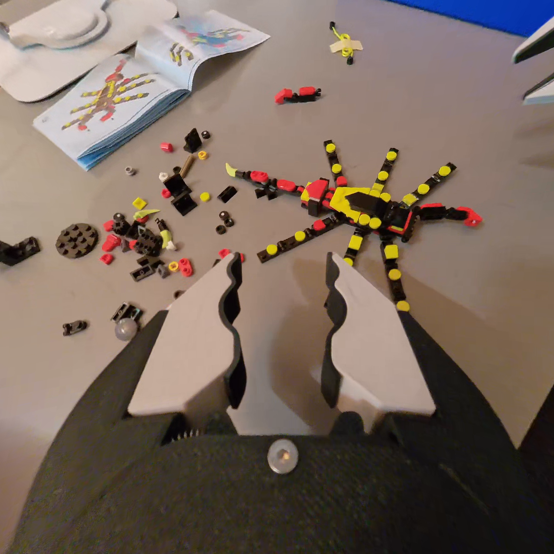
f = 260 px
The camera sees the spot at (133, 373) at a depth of 71 mm.
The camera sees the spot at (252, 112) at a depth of 264 mm.
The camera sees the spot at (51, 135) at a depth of 270 mm.
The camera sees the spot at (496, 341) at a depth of 162 mm.
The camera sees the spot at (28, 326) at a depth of 197 mm.
